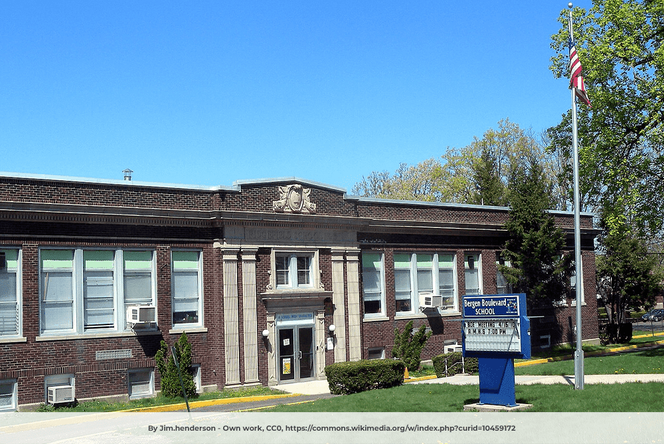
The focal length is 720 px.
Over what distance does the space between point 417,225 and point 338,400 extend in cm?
1342

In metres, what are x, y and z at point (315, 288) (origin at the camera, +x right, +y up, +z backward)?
(-0.66, -2.57, -27.83)

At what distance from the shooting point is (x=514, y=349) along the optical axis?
1591 centimetres

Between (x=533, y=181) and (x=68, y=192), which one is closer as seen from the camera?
(x=68, y=192)

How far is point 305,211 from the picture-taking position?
2741 cm

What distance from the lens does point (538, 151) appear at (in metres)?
63.2

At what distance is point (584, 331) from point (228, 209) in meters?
21.8

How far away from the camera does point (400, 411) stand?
16359 mm

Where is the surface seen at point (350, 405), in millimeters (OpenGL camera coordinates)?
(462, -4468, -17500)

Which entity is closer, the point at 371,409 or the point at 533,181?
the point at 371,409

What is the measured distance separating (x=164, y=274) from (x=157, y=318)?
150 cm

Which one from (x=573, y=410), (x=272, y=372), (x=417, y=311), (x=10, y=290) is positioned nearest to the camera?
(x=573, y=410)

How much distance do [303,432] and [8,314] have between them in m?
11.8

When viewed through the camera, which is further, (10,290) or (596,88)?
(596,88)

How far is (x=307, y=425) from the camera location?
49.8ft

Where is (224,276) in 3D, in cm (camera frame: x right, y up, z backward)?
(-384, -193, -2553)

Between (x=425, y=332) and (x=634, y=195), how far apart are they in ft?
33.2

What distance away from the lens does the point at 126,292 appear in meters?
23.8

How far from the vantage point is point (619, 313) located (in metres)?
44.3

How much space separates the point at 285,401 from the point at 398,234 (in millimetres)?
10607

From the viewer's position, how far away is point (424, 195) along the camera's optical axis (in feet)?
228

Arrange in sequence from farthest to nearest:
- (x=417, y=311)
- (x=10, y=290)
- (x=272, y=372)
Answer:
(x=417, y=311), (x=272, y=372), (x=10, y=290)

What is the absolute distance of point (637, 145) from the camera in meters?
28.8
